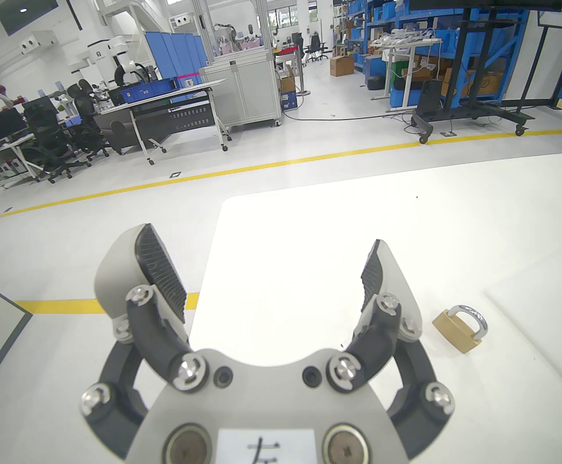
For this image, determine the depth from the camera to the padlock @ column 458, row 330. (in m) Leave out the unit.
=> 0.22
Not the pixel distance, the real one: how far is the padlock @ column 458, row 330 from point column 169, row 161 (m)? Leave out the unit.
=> 2.98
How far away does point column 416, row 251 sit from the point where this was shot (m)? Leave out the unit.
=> 0.32
